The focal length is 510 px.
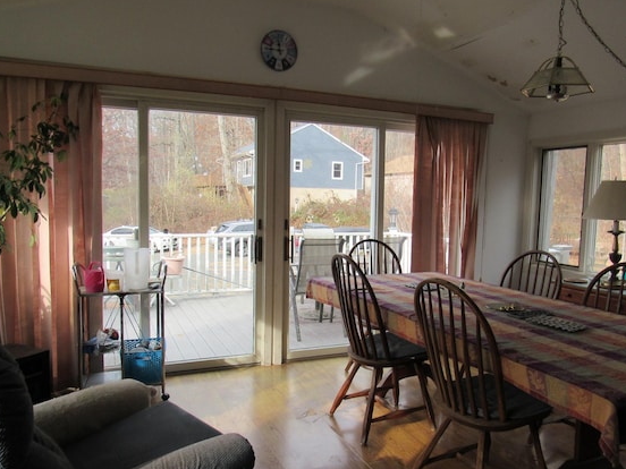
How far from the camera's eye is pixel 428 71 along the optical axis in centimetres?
407

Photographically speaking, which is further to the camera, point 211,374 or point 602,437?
point 211,374

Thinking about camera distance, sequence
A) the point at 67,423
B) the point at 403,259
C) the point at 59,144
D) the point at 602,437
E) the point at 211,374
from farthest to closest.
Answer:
the point at 403,259 > the point at 211,374 > the point at 59,144 > the point at 67,423 > the point at 602,437

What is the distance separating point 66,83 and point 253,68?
1.16 metres

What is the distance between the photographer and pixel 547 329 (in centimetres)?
207

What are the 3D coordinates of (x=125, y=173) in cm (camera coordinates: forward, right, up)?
(335, -122, 39)

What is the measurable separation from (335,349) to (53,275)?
6.69 ft

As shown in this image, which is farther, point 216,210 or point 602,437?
point 216,210

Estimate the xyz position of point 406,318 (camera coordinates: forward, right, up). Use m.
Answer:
(2.35, 0.44, -0.40)

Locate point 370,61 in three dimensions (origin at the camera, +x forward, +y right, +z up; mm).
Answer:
(3858, 437, 1312)

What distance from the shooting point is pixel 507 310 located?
237 cm

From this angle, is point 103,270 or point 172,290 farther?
point 172,290

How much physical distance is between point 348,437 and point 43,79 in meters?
2.66

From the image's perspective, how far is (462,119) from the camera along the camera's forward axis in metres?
4.13

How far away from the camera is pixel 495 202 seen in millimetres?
4435

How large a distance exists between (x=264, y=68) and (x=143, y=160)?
103 centimetres

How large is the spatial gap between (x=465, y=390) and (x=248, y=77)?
246 centimetres

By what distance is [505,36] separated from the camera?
11.4ft

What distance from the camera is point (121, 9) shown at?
3194 mm

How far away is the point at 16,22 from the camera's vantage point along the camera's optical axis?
9.80 feet

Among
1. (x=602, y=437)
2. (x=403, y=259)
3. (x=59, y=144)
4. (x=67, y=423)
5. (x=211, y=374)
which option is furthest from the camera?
(x=403, y=259)

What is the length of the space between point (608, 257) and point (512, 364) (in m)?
2.77

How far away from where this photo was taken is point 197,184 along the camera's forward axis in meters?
3.56
